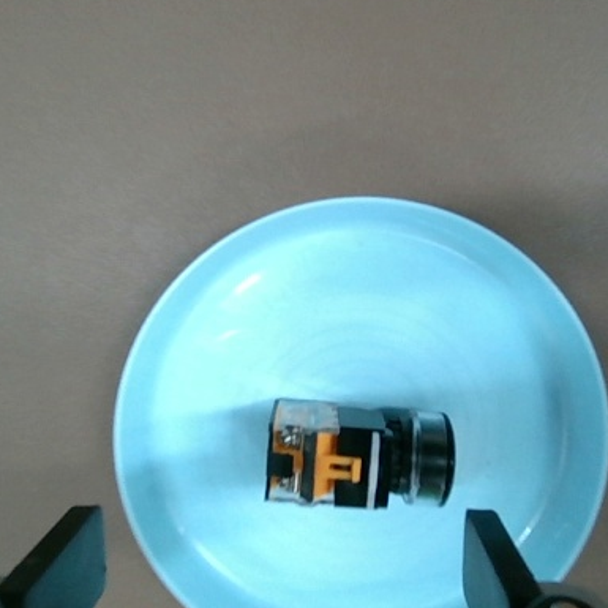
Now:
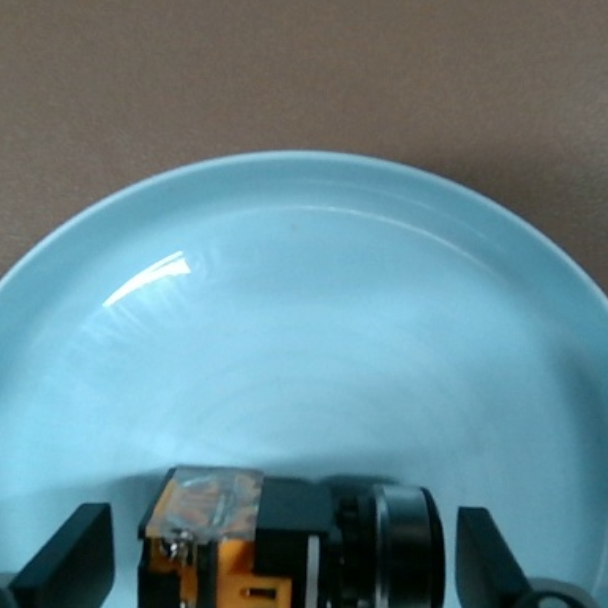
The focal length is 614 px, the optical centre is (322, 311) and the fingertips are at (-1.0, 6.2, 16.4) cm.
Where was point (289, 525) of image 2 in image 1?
[360, 426]
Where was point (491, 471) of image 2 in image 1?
[487, 407]
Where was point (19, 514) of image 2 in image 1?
[176, 427]
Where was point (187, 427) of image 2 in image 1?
[286, 372]
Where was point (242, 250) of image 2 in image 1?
[326, 258]
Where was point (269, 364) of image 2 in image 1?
[341, 332]
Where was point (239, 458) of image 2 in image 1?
[320, 394]
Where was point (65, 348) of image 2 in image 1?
[209, 319]
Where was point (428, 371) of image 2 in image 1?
[447, 340]
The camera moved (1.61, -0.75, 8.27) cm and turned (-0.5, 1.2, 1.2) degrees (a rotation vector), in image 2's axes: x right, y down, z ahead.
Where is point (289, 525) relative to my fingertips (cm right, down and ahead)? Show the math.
Match in image 1: (360, 426)
Lens distortion: small
With the camera's turn undone = (360, 426) rotated by (0.5, -1.2, -1.2) degrees = (349, 420)
Shift in y = 420 - 525 = -105 px
Pixels from centre = 420 - 311 = 109 px
Depth = (focal length * move down - pixels from centre * move ahead) / shift = (614 * (-0.75) - 109 * 8.27) / (-105) = (-460.5 - 901.43) / (-105) = -1361.93 / (-105) = 13.0 cm
Right of the camera = (x - centre x) * depth / focal length = (289 - 322) * 13.0 / 614 = -0.7 cm
Down from the camera = (y - centre y) * depth / focal length = (525 - 311) * 13.0 / 614 = 4.5 cm
From the fingertips = (right, down, depth) - fingertips = (-0.7, 4.5, 13.0) - (-1.0, 6.2, 16.4) = (0.3, -1.7, -3.4) cm
If I closed now, would that point be between the fingertips? no
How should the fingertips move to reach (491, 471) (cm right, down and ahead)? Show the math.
Match in image 1: (487, 407)
Lens distortion: small
With the camera's turn undone = (487, 407) rotated by (0.5, -1.2, -1.2) degrees = (475, 398)
Shift in y = 398 - 471 = -73 px
Pixels from centre = 398 - 311 = 87 px
Depth = (focal length * move down - pixels from centre * move ahead) / shift = (614 * (-0.75) - 87 * 8.27) / (-73) = (-460.5 - 719.49) / (-73) = -1179.99 / (-73) = 16.2 cm
Right of the camera = (x - centre x) * depth / focal length = (491 - 322) * 16.2 / 614 = 4.5 cm
Down from the camera = (y - centre y) * depth / focal length = (471 - 311) * 16.2 / 614 = 4.2 cm
From the fingertips = (right, down, depth) - fingertips = (4.5, 4.2, 16.2) - (-1.0, 6.2, 16.4) = (5.5, -2.0, -0.2) cm
If I closed now, would that point be between the fingertips? no
